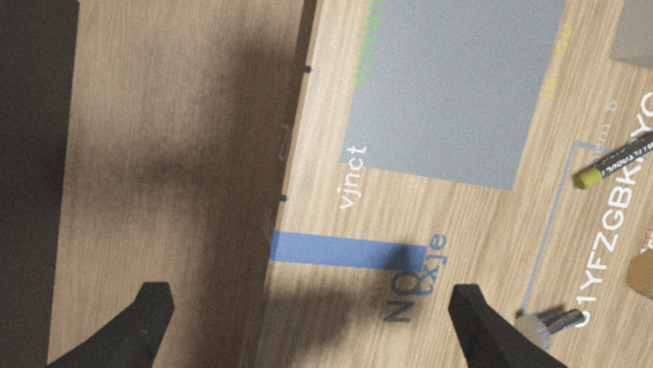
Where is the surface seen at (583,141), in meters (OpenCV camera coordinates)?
(0.131, -0.022, 0.200)

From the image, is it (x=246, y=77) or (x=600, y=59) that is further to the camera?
(x=246, y=77)

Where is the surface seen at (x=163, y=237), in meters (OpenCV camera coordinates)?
(-0.371, 0.122, 0.893)

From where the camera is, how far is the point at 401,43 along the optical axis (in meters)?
0.161

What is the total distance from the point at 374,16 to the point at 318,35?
0.080ft

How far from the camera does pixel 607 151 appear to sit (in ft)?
0.678

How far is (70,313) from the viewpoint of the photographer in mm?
871

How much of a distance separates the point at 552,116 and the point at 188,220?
2.746 ft

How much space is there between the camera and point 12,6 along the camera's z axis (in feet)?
1.661

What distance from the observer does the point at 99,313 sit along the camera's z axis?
88.9 centimetres

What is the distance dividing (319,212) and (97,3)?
82.3 cm

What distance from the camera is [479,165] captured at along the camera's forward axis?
0.607 feet

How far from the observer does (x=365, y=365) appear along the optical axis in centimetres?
19.2

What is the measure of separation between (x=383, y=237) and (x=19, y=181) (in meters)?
0.655

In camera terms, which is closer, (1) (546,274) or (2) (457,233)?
(2) (457,233)

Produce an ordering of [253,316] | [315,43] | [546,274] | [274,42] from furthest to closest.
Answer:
[274,42], [546,274], [253,316], [315,43]

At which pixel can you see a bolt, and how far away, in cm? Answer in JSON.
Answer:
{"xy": [548, 326], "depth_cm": 20.6}

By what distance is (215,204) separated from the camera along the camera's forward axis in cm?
91.1
